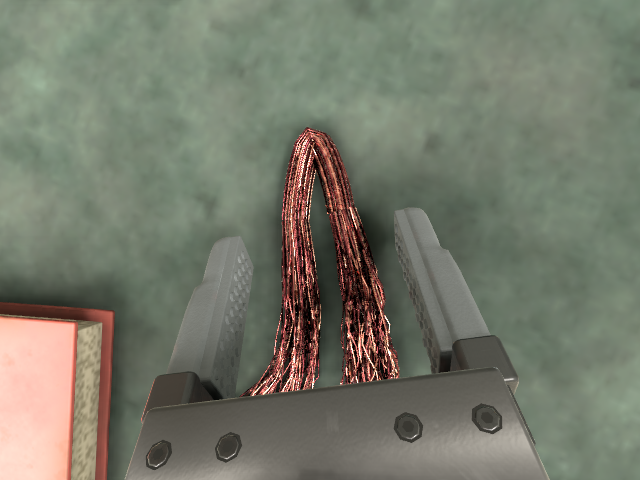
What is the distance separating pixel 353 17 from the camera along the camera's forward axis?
14.8cm

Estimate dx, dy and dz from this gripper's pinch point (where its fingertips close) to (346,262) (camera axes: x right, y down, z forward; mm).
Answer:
(11, 9, 11)

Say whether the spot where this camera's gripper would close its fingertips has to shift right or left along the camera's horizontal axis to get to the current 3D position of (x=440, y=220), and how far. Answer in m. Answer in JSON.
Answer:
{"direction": "right", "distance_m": 0.049}

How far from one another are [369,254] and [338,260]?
1.3 centimetres

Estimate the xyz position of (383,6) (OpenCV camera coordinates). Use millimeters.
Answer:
(26, -97, 147)

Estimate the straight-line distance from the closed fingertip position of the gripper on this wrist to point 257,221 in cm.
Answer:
3.5

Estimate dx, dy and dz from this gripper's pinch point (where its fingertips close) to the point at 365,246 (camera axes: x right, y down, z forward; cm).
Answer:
(1.9, 0.3, 1.5)

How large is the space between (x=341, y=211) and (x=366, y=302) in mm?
37

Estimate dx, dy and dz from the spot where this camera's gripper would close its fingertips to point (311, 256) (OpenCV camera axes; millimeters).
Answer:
(-3, 7, 17)

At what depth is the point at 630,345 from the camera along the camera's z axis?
14.0 centimetres

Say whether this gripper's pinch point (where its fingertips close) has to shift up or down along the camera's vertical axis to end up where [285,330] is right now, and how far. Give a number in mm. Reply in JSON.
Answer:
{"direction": "down", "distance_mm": 36}

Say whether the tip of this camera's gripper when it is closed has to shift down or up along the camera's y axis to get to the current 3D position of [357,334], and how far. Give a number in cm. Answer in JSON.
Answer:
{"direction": "down", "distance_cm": 3.9}

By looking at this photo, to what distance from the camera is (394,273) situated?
0.147 meters

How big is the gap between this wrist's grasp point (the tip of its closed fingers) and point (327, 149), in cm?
3.6

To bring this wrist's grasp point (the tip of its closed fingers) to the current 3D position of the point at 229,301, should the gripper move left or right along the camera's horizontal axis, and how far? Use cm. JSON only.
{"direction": "left", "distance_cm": 2.7}

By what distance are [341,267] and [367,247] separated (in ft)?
0.045

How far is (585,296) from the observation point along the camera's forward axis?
0.462 ft

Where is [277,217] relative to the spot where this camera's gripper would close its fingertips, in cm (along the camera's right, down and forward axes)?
(-1.8, -1.0, 2.1)

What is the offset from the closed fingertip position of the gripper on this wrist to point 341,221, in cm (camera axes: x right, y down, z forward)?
(0.9, -0.7, 0.9)

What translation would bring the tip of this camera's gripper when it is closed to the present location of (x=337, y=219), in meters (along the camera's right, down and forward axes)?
(0.007, -0.008, 0.012)
